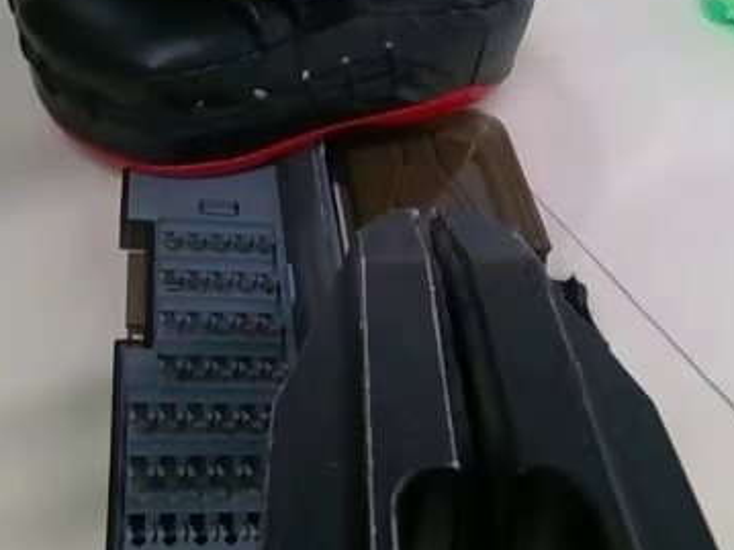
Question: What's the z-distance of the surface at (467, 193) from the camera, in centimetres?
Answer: 34.6cm

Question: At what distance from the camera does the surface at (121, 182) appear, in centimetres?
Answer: 29.6cm

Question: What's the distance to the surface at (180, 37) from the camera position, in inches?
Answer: 10.5in

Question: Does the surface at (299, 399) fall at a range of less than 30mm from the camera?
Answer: No

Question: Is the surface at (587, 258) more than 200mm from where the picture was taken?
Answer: Yes

